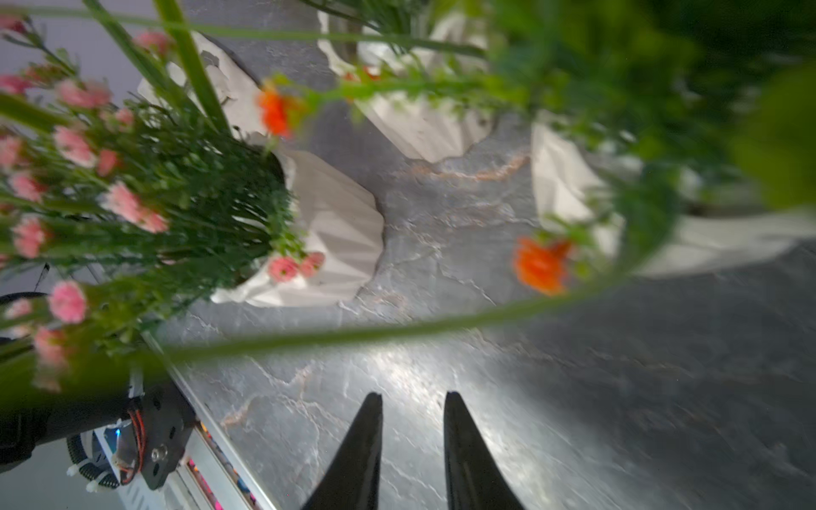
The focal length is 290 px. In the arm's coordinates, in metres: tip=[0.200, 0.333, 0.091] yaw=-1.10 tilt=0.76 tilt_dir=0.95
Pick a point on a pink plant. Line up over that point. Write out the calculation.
Pink plant: pixel (72, 303)
Going straight down, the gripper lands at: (466, 368)
Error right in the picture ≈ -0.061 m
Error up in the picture ≈ 0.032 m
Picture right, in the arm's axes = (cos(yaw), sin(yaw)) = (cos(-1.10), sin(-1.10)) = (0.454, -0.891)
Picture up, in the arm's axes = (-sin(yaw), cos(yaw)) = (0.891, 0.454)
Move = error right × picture right + error up × picture up = -0.061 × (0.454, -0.891) + 0.032 × (0.891, 0.454) = (0.001, 0.069) m
New position = tip + move = (0.200, 0.333) + (0.001, 0.069) = (0.201, 0.402) m
Length of the move = √(0.001² + 0.069²) = 0.069 m
Lined up already (within 0.02 m)? 0.069 ≥ 0.02, so no
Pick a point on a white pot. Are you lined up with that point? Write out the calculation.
White pot: pixel (432, 135)
Going straight down, the gripper lands at: (466, 368)
Error right in the picture ≈ -0.007 m
Error up in the picture ≈ 0.120 m
Picture right, in the arm's axes = (cos(yaw), sin(yaw)) = (cos(-1.10), sin(-1.10)) = (0.454, -0.891)
Picture up, in the arm's axes = (-sin(yaw), cos(yaw)) = (0.891, 0.454)
Move = error right × picture right + error up × picture up = -0.007 × (0.454, -0.891) + 0.120 × (0.891, 0.454) = (0.104, 0.061) m
New position = tip + move = (0.200, 0.333) + (0.104, 0.061) = (0.304, 0.394) m
Length of the move = √(0.104² + 0.061²) = 0.121 m
Lined up (within 0.02 m)? 0.121 ≥ 0.02, so no
